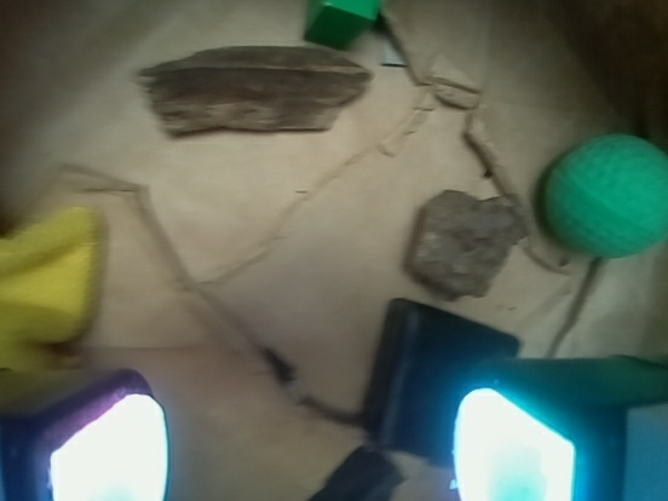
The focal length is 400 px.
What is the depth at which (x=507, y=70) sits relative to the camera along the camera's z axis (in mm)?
142

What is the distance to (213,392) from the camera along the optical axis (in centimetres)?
13.0

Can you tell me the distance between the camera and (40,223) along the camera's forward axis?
0.103 meters

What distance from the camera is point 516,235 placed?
123mm

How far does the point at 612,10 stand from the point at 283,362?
168 mm

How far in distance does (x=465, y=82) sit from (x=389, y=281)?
7.3 centimetres

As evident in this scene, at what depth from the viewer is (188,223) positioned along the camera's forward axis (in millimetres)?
126

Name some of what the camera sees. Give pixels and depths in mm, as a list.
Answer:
- dimpled green ball [610,195]: 118 mm
- glossy black box [424,366]: 127 mm
- rough grey rock [461,241]: 124 mm
- long bark strip [251,86]: 114 mm
- brown paper [297,261]: 135 mm
- soft yellow cloth [6,282]: 95 mm

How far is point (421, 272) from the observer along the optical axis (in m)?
0.130

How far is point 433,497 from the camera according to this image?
0.150m

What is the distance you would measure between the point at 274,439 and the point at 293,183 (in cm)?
8.9

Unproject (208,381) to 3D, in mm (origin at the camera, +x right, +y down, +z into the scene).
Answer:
(-42, 44, 129)

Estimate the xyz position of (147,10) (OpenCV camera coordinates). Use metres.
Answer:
(-0.058, -0.076, 0.117)

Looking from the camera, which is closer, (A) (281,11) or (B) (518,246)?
(A) (281,11)

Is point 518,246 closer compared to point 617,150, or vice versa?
point 617,150

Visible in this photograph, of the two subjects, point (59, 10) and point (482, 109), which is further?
point (482, 109)

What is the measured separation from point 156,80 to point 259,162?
4.0cm

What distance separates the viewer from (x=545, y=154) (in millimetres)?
149
